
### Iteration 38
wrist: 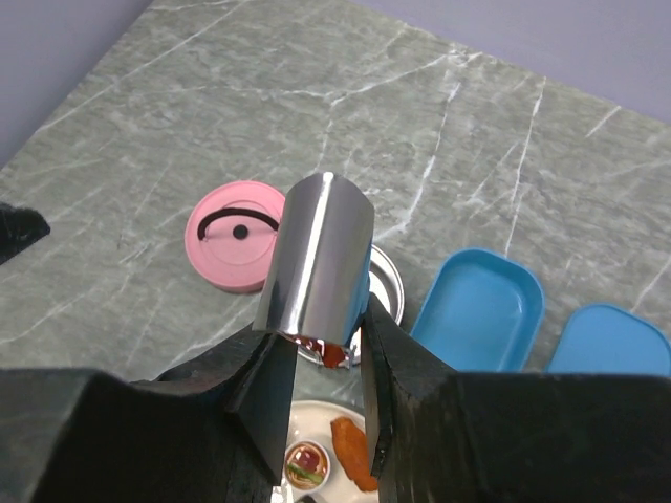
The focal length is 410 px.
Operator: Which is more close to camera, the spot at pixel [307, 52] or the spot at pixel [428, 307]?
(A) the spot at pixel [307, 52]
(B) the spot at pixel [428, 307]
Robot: B
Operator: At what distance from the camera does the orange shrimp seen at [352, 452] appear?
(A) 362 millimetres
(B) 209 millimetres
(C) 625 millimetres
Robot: A
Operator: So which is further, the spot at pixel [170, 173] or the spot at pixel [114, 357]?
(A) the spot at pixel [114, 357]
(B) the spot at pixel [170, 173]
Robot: B
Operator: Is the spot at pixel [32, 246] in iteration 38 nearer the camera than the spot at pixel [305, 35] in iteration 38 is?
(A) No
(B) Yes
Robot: B

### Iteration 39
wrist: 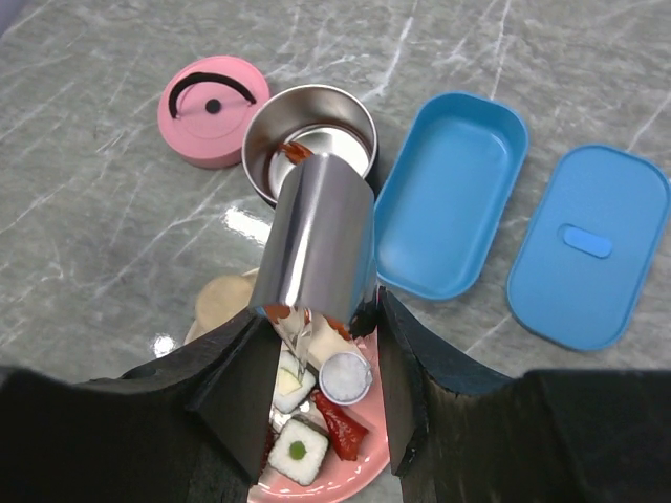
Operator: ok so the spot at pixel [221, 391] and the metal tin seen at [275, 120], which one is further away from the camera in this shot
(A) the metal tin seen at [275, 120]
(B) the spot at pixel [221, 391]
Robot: A
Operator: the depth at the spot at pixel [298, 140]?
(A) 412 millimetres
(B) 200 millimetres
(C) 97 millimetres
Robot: A
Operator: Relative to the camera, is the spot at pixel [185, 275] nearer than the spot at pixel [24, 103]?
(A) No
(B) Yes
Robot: B

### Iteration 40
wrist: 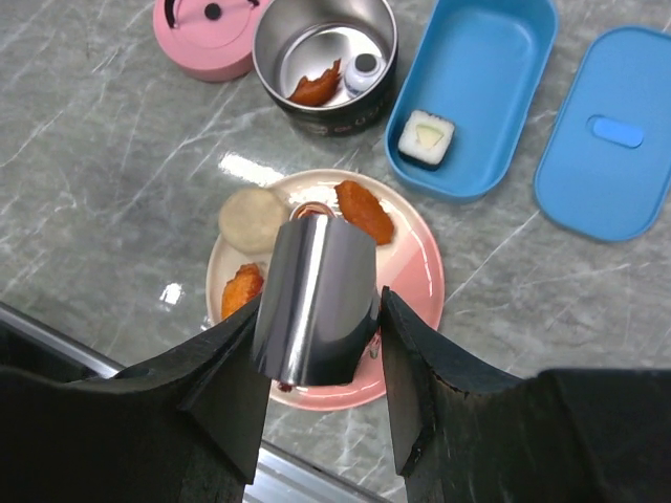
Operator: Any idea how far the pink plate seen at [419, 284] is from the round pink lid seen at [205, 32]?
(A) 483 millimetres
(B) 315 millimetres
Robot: B

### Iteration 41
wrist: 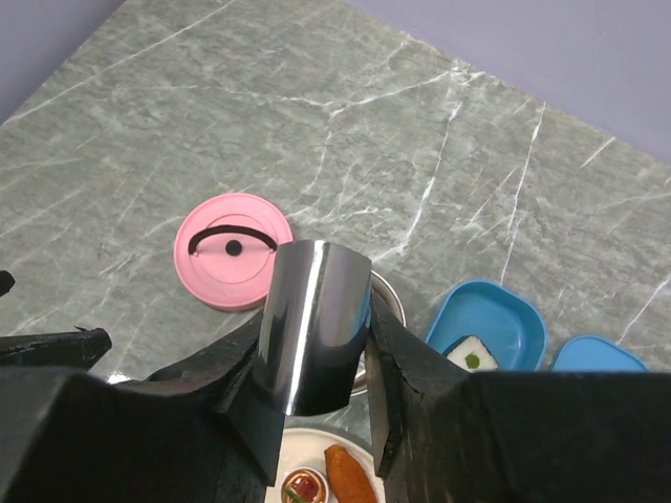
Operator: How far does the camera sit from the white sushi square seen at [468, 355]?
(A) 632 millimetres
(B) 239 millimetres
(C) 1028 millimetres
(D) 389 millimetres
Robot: D

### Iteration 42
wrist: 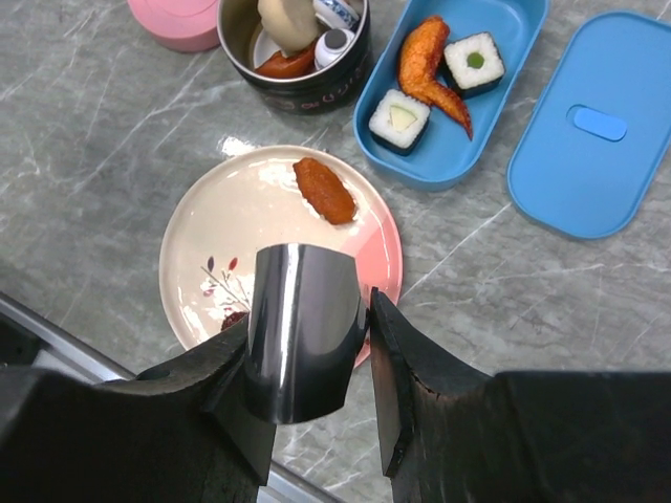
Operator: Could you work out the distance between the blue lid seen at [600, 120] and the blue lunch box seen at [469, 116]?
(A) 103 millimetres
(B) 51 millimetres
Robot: A

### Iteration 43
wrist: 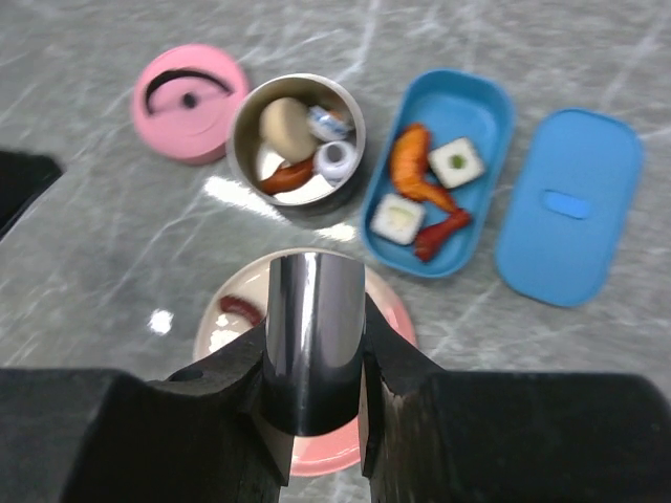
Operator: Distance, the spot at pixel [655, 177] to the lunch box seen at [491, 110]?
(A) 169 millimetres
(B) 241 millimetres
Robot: A
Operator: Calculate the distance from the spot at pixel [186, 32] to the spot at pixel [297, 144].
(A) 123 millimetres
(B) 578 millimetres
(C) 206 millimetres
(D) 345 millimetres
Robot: C
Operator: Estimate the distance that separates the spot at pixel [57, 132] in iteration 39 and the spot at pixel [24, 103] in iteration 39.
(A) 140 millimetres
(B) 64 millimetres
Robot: B
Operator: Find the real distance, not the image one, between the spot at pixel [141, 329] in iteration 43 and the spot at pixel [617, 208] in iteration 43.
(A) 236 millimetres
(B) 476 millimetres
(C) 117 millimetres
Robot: B
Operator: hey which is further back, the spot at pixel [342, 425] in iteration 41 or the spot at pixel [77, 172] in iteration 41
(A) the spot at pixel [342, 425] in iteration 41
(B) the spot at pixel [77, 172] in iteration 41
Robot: B
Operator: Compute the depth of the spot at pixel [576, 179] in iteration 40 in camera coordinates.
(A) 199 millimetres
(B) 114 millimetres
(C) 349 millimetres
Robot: C
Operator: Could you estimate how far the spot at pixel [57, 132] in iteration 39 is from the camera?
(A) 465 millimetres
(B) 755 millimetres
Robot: A
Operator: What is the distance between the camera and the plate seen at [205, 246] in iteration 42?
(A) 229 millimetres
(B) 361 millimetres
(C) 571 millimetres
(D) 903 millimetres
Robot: B
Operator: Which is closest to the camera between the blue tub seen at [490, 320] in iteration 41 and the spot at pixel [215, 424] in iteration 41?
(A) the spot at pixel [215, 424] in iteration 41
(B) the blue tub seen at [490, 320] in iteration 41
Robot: A
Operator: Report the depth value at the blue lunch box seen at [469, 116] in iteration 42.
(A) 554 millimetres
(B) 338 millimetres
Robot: B
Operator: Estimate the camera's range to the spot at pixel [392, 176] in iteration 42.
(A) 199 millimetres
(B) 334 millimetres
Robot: B
